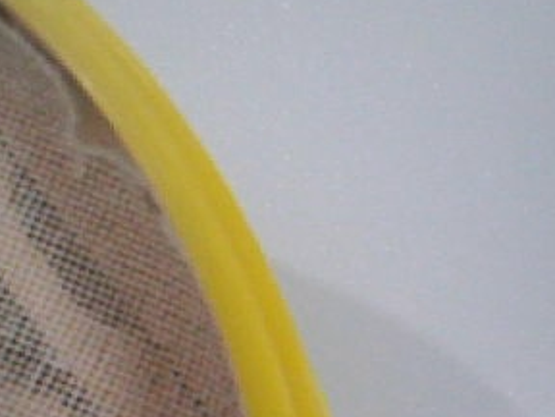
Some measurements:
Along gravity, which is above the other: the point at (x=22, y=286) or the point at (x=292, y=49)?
the point at (x=22, y=286)

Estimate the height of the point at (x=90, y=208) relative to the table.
9.1 centimetres

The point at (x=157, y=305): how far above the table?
8.8 centimetres

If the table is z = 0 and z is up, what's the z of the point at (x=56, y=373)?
8.5 centimetres

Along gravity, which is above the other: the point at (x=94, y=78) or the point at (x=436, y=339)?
the point at (x=94, y=78)

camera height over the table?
22.7 centimetres

